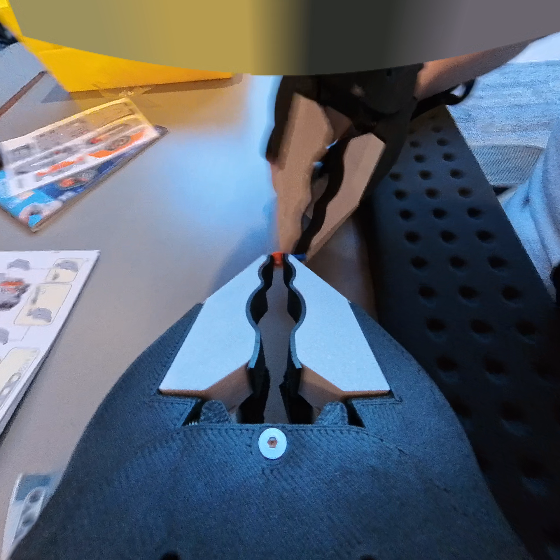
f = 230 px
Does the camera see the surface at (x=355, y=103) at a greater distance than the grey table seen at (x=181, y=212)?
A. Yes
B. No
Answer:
B
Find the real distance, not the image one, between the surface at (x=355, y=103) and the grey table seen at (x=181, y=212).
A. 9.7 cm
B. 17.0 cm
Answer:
B
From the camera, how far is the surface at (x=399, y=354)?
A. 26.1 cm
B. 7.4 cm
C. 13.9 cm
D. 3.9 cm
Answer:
B
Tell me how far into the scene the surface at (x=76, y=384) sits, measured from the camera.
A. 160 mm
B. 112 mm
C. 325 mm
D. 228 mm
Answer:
A
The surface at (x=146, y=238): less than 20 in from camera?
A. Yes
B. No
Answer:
A
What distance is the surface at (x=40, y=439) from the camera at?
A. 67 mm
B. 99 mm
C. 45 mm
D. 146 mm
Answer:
D
